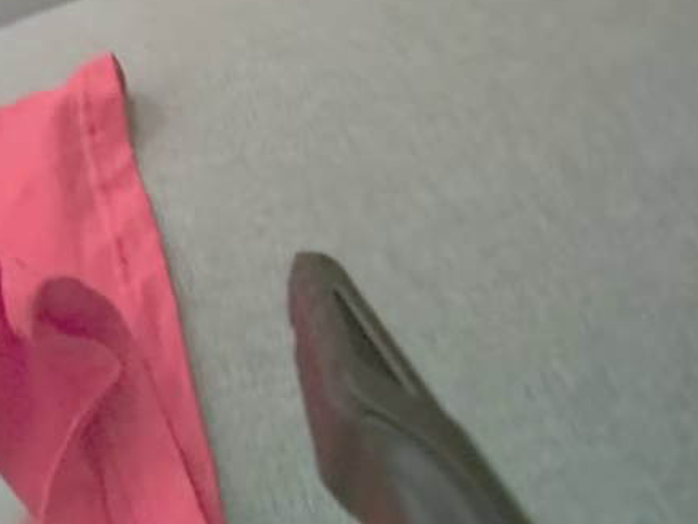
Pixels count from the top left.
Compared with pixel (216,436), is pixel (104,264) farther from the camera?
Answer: yes
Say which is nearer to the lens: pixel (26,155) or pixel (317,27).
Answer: pixel (26,155)
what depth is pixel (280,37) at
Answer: 32.2 centimeters
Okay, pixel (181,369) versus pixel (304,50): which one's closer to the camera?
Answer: pixel (181,369)
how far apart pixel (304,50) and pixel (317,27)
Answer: 1.6 centimeters
